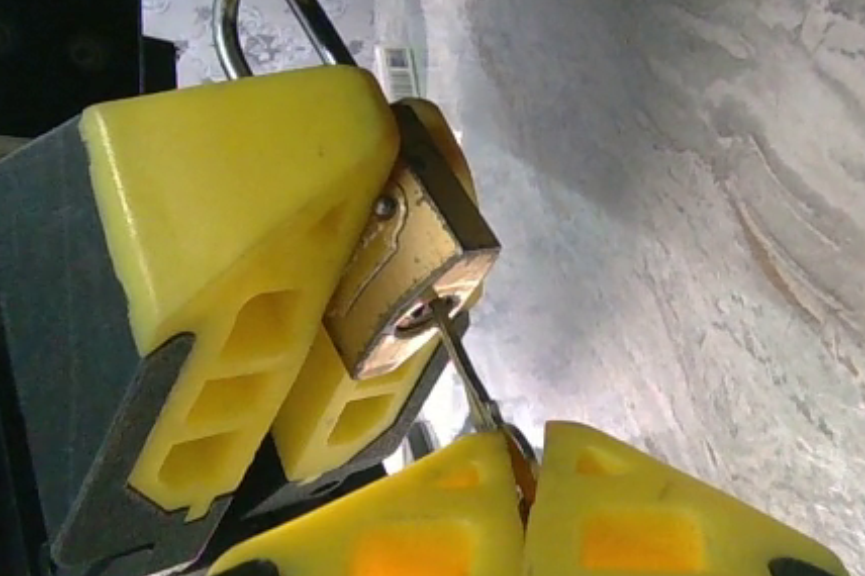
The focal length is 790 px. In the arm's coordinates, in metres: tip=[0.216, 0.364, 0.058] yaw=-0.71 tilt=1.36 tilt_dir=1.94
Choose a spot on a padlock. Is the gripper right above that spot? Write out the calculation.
Padlock: pixel (407, 245)
Going straight down, the gripper lands at: (821, 442)
Gap right in the image ≈ -0.009 m
Gap up in the image ≈ 0.026 m
Image right, in the arm's axes = (cos(yaw), sin(yaw)) = (cos(-0.71), sin(-0.71)) = (0.758, -0.652)
Image up, in the arm's axes = (-sin(yaw), cos(yaw)) = (0.652, 0.758)
Move = gap right · image right + gap up · image up = -0.009 · (0.758, -0.652) + 0.026 · (0.652, 0.758) = (0.010, 0.026) m
New position = tip + move = (0.216, 0.364) + (0.010, 0.026) = (0.226, 0.390) m
Distance to move = √(0.010² + 0.026²) = 0.028 m
Lined up (within 0.02 m)? 0.028 ≥ 0.02, so no
